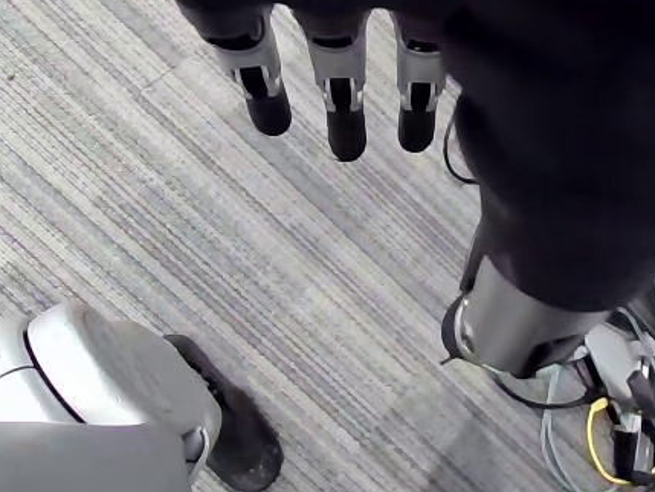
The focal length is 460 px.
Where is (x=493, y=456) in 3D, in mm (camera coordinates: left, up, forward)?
(-204, -260, 557)

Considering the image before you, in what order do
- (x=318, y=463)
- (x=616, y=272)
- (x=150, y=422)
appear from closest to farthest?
(x=616, y=272) → (x=150, y=422) → (x=318, y=463)

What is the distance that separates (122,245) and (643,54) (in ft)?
1.889

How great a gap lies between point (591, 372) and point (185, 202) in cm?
56.7

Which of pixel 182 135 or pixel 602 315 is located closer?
pixel 602 315

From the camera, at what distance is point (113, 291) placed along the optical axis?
545mm

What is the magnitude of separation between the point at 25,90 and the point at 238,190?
266mm

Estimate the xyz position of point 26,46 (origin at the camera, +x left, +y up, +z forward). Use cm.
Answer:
(35.5, 23.8, 57.7)

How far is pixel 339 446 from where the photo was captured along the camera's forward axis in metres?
0.538

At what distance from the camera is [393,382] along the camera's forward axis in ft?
1.829

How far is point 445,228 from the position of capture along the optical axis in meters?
0.604

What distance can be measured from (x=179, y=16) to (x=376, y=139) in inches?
11.67

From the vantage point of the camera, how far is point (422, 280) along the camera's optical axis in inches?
23.06

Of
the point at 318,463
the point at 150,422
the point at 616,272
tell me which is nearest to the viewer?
the point at 616,272

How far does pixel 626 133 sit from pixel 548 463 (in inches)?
25.24

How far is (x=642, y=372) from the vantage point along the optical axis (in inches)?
21.46

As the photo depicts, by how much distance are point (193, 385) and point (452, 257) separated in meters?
0.394

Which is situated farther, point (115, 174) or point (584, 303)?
point (115, 174)

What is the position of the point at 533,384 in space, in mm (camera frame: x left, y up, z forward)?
(-267, -182, 577)

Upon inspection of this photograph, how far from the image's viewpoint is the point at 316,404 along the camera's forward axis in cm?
54.3

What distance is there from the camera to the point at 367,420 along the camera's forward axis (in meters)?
0.546

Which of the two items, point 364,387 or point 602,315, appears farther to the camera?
point 364,387

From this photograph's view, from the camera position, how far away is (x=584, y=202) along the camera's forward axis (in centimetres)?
5.8
